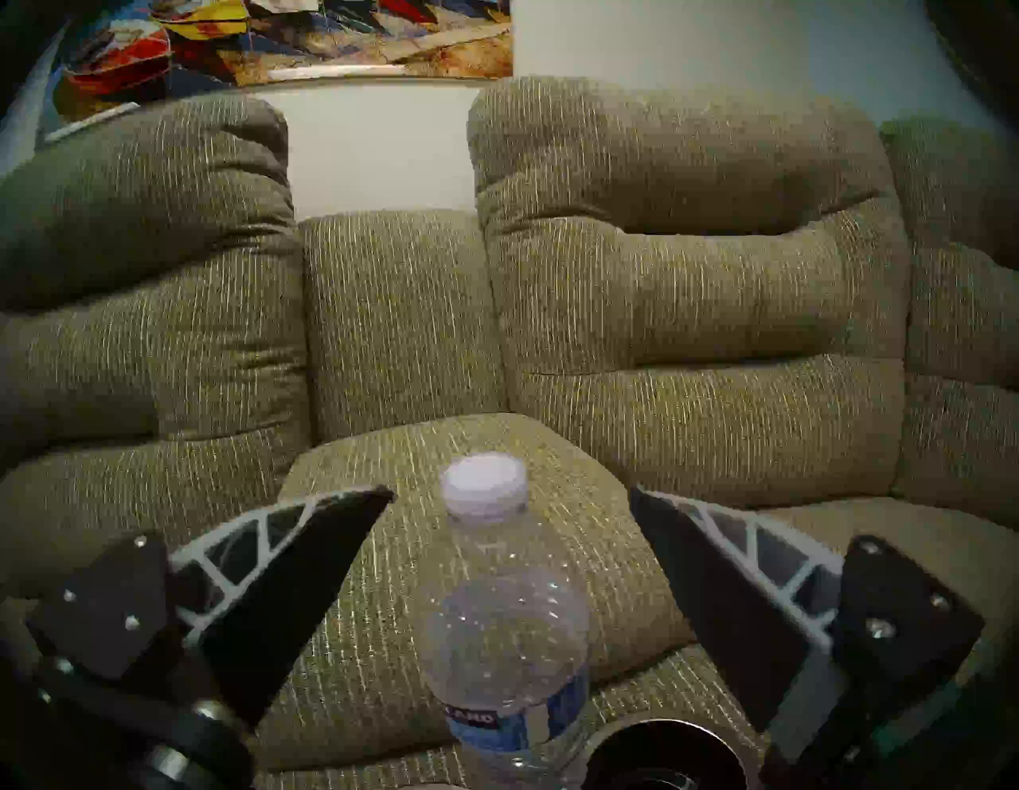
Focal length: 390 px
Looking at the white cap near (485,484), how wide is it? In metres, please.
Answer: 0.028 m
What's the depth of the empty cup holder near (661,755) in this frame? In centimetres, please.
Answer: 18.6 cm
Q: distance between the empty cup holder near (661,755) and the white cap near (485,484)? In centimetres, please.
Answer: 22.5 cm
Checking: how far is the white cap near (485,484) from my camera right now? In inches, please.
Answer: 4.7 in
